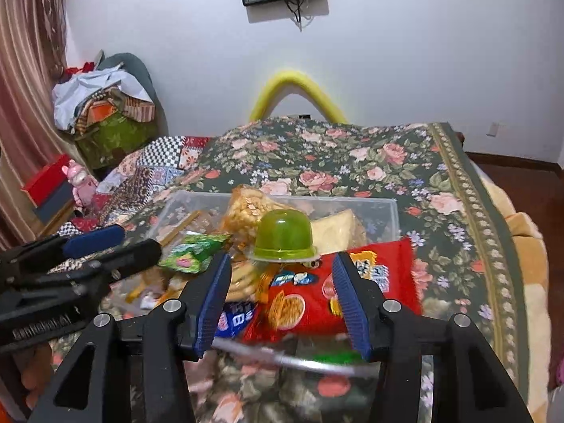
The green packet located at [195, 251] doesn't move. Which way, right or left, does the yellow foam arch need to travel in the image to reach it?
left
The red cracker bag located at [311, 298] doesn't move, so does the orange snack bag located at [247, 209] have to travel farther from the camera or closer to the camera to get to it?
closer
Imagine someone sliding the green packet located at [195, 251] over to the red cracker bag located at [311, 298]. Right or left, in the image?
right
